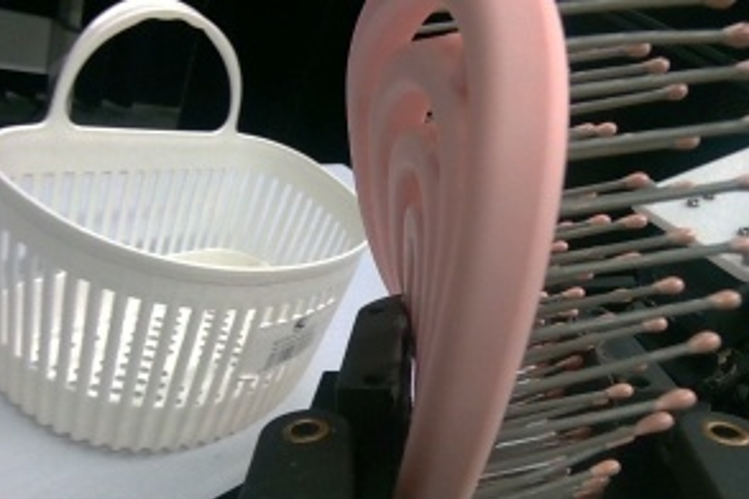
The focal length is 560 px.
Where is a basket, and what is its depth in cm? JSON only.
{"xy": [175, 236], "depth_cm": 29.9}
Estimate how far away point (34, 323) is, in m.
0.196
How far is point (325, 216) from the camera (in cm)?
30.8
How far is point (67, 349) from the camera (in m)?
0.197
